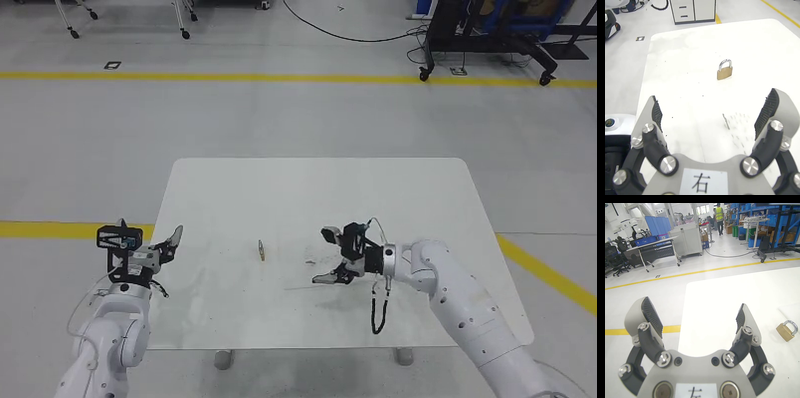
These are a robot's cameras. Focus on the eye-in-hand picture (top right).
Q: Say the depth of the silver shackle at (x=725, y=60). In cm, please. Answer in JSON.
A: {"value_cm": 27.0}
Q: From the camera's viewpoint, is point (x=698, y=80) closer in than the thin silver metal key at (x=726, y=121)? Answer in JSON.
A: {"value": false}
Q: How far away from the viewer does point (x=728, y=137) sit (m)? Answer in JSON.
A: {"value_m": 0.229}
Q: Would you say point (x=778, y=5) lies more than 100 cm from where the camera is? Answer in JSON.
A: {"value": true}
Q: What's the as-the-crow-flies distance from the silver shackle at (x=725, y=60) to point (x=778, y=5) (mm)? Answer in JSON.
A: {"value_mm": 3480}
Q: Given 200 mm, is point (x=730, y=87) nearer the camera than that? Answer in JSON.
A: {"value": false}
